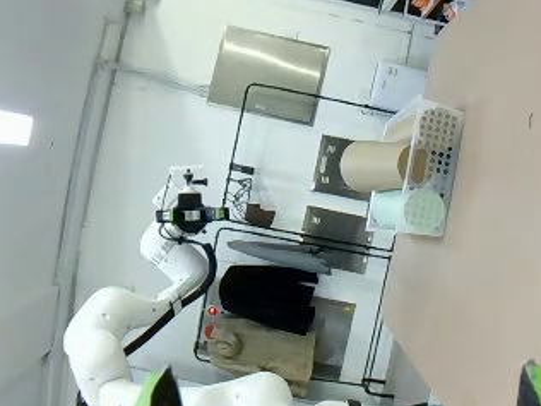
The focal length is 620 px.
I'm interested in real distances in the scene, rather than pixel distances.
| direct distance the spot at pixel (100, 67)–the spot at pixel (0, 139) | 1.3 m. |
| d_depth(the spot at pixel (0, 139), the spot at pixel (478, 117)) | 2.1 m. |
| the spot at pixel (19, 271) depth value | 3.5 m. |
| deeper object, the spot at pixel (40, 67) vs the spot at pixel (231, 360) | The spot at pixel (231, 360). |
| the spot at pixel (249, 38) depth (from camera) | 4.2 m. |
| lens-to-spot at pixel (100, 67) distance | 4.1 m. |
